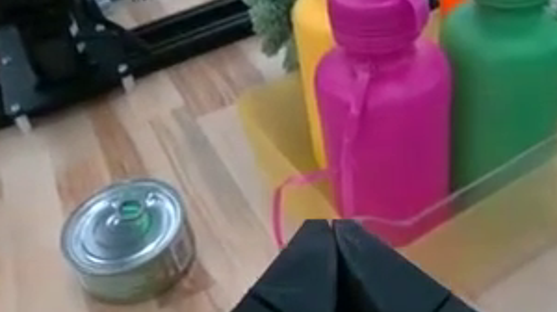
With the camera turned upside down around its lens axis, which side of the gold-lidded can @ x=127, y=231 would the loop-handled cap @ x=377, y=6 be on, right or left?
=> Left.
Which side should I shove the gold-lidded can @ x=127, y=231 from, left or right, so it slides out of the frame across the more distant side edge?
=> Left.
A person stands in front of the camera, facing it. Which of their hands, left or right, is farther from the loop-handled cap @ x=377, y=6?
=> Right.
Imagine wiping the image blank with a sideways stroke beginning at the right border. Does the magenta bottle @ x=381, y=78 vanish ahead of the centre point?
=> Yes.
